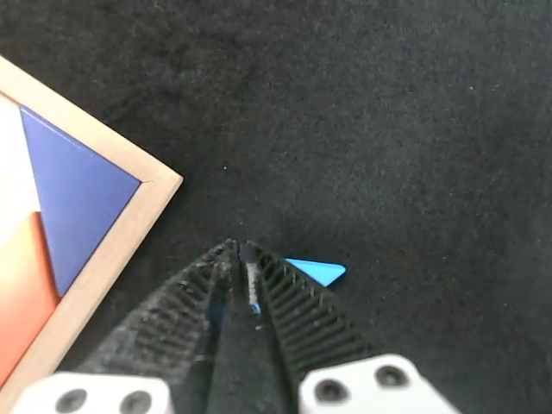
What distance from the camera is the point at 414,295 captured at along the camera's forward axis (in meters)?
0.16

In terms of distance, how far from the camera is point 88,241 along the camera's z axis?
0.14 m

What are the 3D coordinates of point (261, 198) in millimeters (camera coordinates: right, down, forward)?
(-4, -1, 150)

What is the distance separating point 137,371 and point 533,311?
156 millimetres

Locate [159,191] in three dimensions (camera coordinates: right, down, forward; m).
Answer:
(-0.041, -0.004, 0.145)

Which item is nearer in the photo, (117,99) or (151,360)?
(151,360)

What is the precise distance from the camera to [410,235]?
0.15 m

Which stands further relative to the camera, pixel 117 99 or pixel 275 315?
pixel 117 99

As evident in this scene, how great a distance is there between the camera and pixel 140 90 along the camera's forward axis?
14.6cm

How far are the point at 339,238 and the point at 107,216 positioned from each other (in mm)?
87

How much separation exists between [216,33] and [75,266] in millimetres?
101

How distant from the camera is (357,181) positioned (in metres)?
0.15

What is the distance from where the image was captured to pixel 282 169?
5.94 inches

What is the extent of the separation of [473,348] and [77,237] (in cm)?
15.9

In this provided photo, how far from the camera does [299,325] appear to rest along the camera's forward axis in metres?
0.09

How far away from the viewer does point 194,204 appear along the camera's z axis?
0.15 meters

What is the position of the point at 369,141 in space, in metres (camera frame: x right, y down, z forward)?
(0.039, -0.023, 0.154)

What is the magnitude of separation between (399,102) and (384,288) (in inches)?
2.90

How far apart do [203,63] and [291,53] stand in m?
0.03

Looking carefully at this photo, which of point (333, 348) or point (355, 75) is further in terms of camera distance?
point (355, 75)

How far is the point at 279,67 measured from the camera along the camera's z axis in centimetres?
15.0
